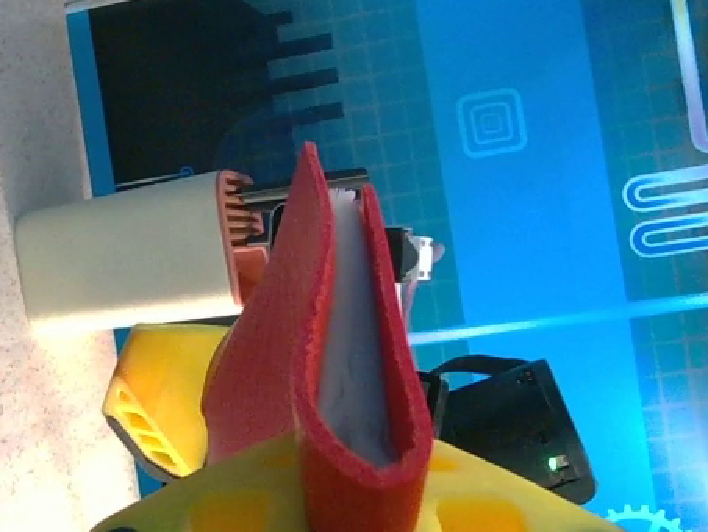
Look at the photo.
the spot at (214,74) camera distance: 757 mm
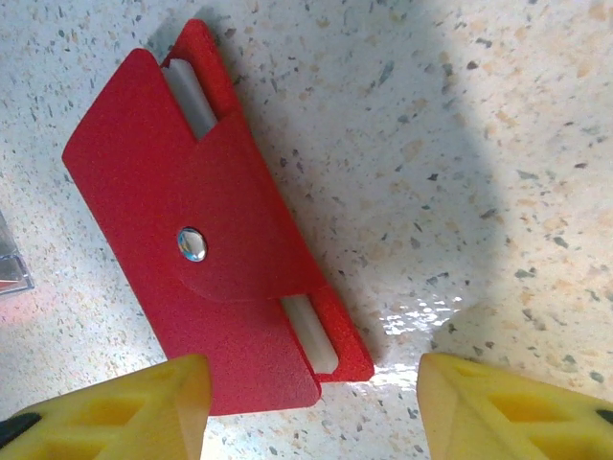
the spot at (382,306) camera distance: 96 mm
